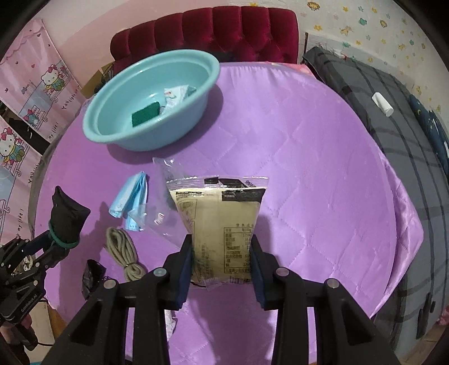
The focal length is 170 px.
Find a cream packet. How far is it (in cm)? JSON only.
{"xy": [219, 213], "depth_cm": 11.2}
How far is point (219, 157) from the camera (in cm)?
26.5
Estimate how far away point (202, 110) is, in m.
0.272
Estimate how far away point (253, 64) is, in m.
0.362
